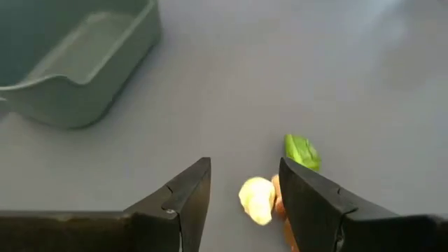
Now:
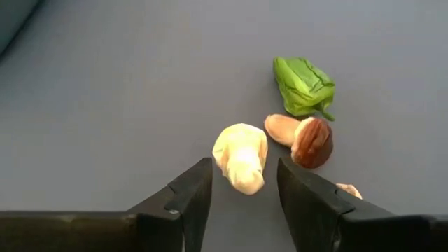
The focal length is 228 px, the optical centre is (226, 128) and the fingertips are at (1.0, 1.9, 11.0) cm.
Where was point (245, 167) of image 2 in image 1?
[260, 208]
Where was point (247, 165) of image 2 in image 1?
[261, 207]
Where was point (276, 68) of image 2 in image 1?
[284, 141]
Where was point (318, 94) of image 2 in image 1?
[309, 164]
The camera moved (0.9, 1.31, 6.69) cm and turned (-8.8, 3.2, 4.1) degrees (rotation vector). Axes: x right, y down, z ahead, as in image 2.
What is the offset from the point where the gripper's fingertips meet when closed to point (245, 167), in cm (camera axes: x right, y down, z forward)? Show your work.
Same point in image 1: (260, 208)
Lens distortion: small
Without the rotation = (260, 208) rotated by (8.8, -3.2, -4.1) degrees = (250, 168)
Parallax in x = 250 - 245 = 5 px, too small to triangulate
Depth by eye ~ 9.9 cm
Right of the camera = (x - centre x) * depth / focal length = (245 - 226) * 9.9 / 228 = 0.8 cm
Down from the camera = (y - centre y) * depth / focal length = (167 - 128) * 9.9 / 228 = 1.7 cm
Offset = (right, down, depth) - fingertips = (0.8, 1.7, 9.9) - (1.0, 1.9, 11.0) = (-0.2, -0.2, -1.1) cm
Between the fingers? yes
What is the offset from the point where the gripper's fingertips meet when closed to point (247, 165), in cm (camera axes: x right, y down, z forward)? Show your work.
Same point in image 1: (261, 207)
Lens distortion: small
Without the rotation = (261, 207) rotated by (8.8, -3.2, -4.1) degrees = (251, 167)
Parallax in x = 251 - 247 = 4 px, too small to triangulate
Depth by eye ~ 10.0 cm
Right of the camera = (x - centre x) * depth / focal length = (247 - 226) * 10.0 / 228 = 0.9 cm
Down from the camera = (y - centre y) * depth / focal length = (165 - 128) * 10.0 / 228 = 1.6 cm
Offset = (right, down, depth) - fingertips = (0.9, 1.6, 10.0) - (1.0, 1.9, 11.0) = (-0.1, -0.3, -1.0) cm
Between the fingers? yes
